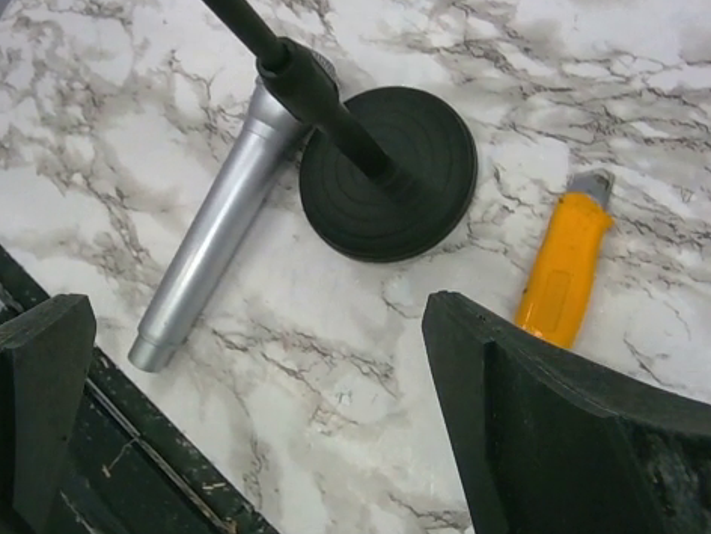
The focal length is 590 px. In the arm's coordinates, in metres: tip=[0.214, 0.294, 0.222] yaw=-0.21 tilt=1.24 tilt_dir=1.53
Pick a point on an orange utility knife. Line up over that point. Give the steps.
Orange utility knife: pixel (556, 294)
Going straight down, the gripper lands at: (441, 374)
Error right in the image: about 0.066 m
Error up in the image: about 0.032 m
Image right, in the arm's axes = (cos(yaw), sin(yaw)) = (cos(-0.21), sin(-0.21)) = (0.978, -0.208)
Image up, in the arm's axes = (-sin(yaw), cos(yaw)) = (0.208, 0.978)
Move = error right * image right + error up * image up = 0.066 * (0.978, -0.208) + 0.032 * (0.208, 0.978) = (0.071, 0.018) m
Goal = tip + move = (0.214, 0.294) + (0.071, 0.018) = (0.285, 0.312) m
Distance to move = sqrt(0.071^2 + 0.018^2) = 0.073 m
Lined up to begin with (within 0.02 m)? 0.073 >= 0.02, so no
